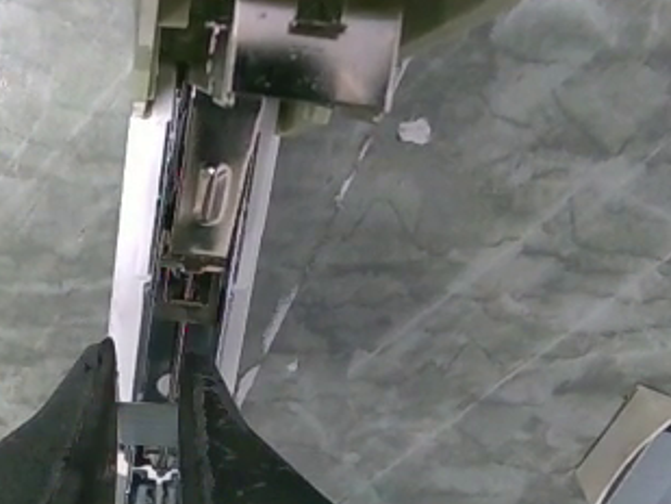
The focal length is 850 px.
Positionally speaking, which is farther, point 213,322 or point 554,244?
point 554,244

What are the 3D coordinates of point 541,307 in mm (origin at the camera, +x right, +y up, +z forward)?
(47, -13, 207)

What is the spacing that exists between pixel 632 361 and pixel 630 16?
0.272 ft

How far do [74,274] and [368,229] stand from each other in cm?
6.5

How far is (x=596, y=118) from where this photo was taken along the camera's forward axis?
7.46 inches

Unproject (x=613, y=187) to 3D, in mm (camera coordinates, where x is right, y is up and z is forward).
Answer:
(59, 14, 197)

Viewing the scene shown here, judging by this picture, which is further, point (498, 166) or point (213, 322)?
point (498, 166)

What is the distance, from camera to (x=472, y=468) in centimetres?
22.4

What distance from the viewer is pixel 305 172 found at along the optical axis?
0.182m

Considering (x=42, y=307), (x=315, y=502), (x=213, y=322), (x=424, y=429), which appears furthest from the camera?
(x=424, y=429)

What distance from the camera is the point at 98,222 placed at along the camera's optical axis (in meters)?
0.178

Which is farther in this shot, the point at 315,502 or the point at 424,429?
the point at 424,429

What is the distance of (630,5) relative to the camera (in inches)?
7.11

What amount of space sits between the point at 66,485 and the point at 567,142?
0.139m

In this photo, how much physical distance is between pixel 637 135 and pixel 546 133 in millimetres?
20

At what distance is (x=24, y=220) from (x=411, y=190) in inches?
3.28

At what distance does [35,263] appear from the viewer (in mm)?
179

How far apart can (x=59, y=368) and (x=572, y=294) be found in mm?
120

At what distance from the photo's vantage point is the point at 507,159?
0.622ft

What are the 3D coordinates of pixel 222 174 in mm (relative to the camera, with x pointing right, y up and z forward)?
(-19, 13, 140)

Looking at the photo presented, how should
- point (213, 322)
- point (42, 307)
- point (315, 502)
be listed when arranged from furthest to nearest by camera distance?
1. point (42, 307)
2. point (213, 322)
3. point (315, 502)

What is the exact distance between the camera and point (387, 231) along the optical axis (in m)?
0.192

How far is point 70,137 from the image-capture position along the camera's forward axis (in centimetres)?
16.9
